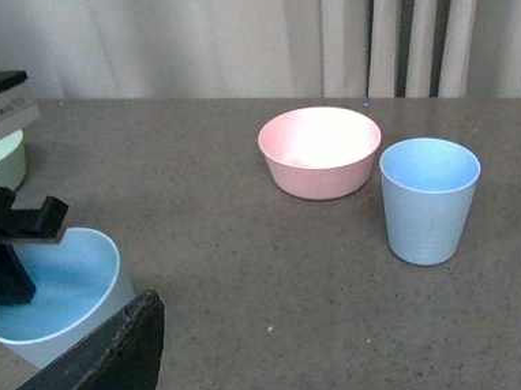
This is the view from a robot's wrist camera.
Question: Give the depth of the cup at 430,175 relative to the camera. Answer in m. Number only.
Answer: 0.460

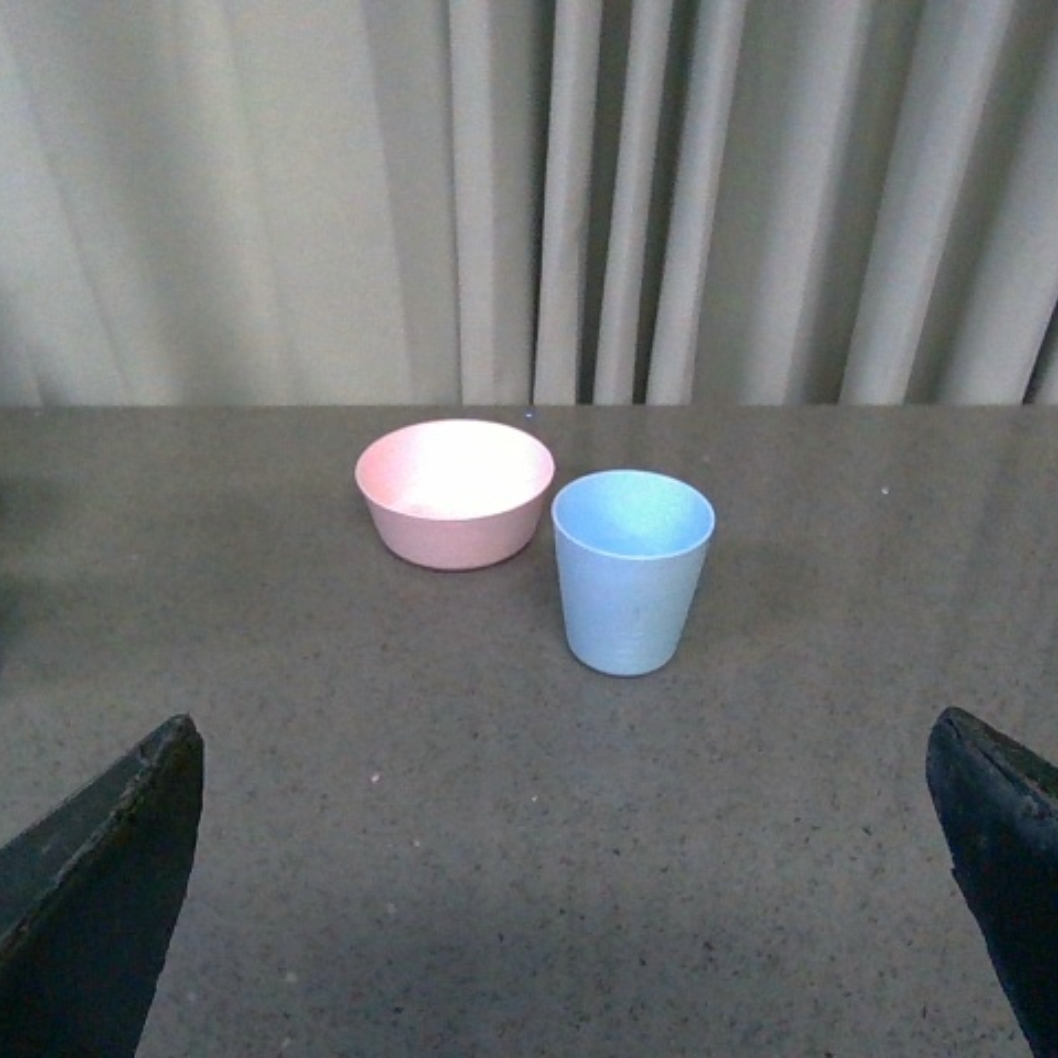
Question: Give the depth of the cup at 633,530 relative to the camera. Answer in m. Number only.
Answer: 0.459

